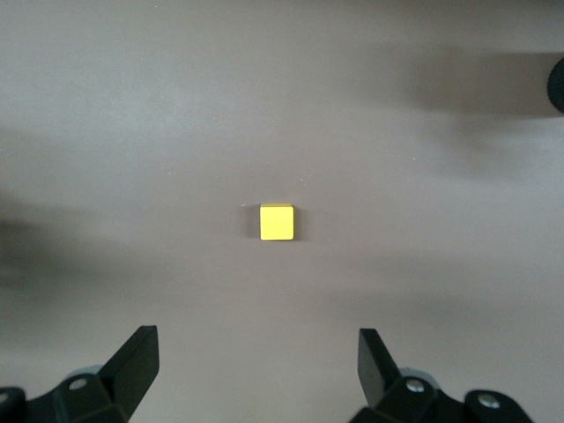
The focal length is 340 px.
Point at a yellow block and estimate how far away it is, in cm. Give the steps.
Pixel: (277, 216)
Opposite edges: (276, 204), (276, 239)
Size in pixels = 239 - 204 = 35 px
True size ≈ 5.3 cm
Depth = focal length × true size / size in pixels = 340 × 5.3 / 35 = 51.5 cm
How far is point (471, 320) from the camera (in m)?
0.581
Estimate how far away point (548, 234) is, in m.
0.557
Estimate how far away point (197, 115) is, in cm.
54.2
